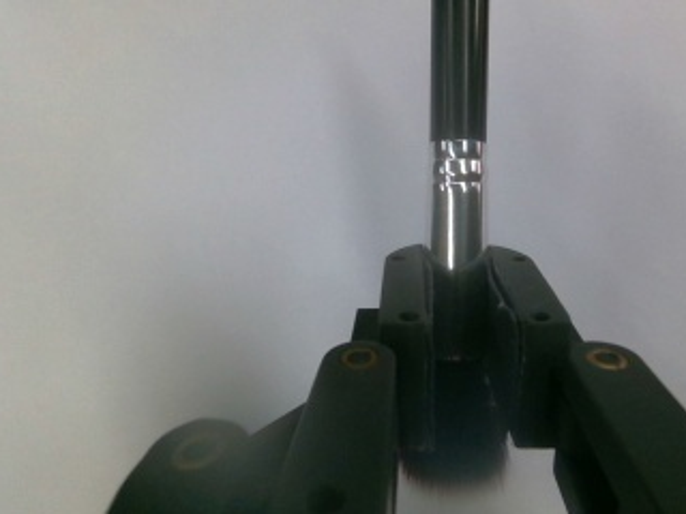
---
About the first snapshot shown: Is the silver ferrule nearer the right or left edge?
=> right
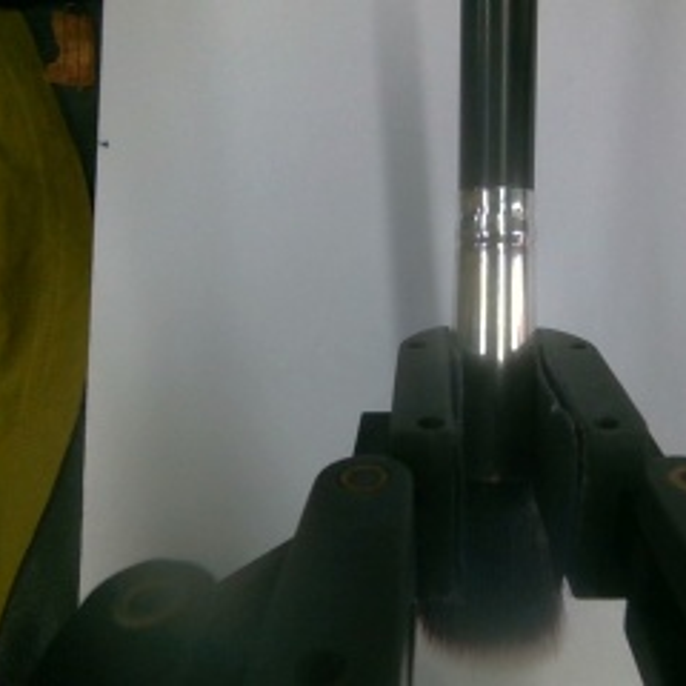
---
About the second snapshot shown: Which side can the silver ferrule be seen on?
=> right
